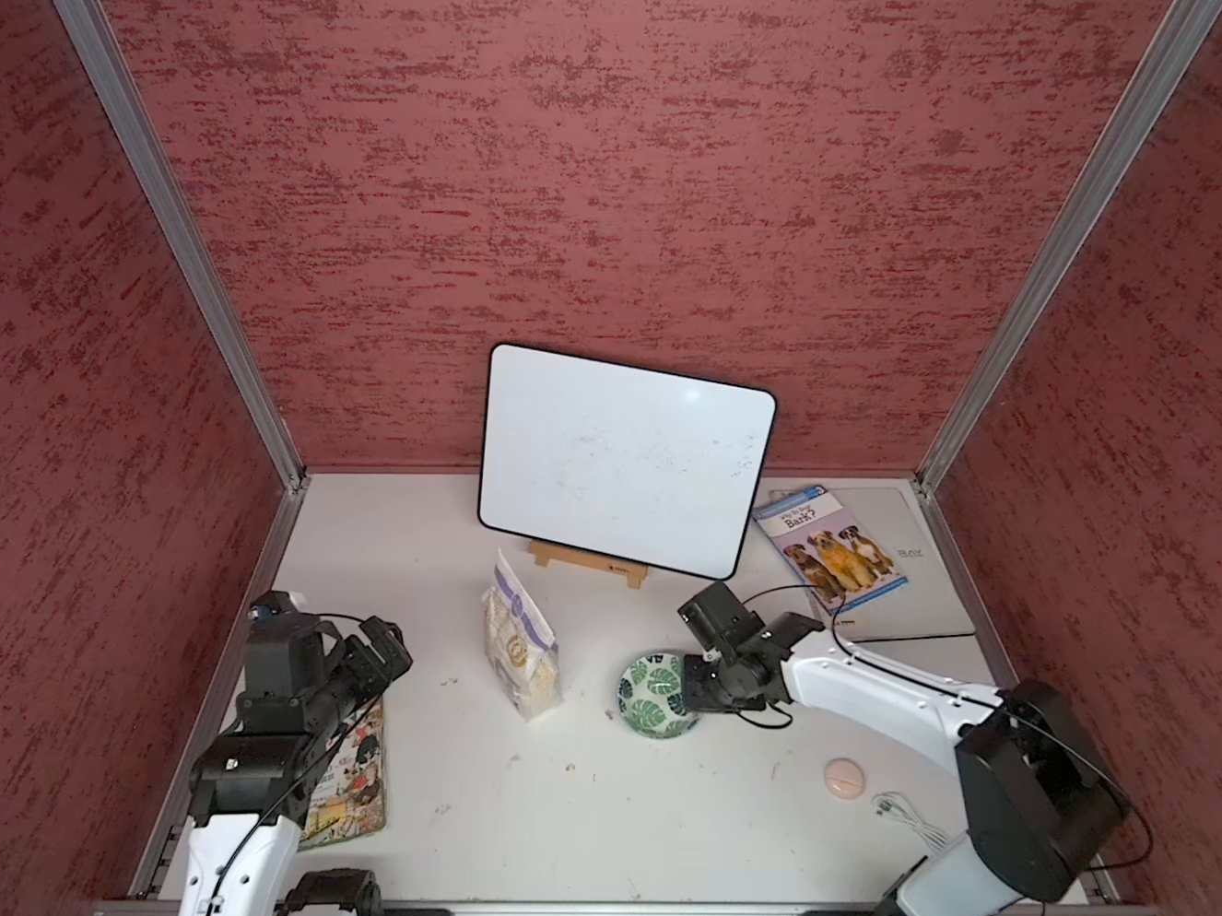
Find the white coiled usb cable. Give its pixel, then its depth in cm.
(887, 803), 84.9 cm
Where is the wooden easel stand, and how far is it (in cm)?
(634, 573), 104.2 cm
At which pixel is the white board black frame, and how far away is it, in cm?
(662, 469), 98.3 cm
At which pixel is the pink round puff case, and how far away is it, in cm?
(846, 778), 87.1 cm
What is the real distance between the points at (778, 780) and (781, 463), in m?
0.606
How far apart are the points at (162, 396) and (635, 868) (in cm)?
86.5
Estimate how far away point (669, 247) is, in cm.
93.4
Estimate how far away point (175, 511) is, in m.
0.920
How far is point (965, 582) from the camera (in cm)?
114.4
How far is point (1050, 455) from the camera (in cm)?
96.0
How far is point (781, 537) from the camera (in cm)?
111.4
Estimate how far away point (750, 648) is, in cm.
65.1
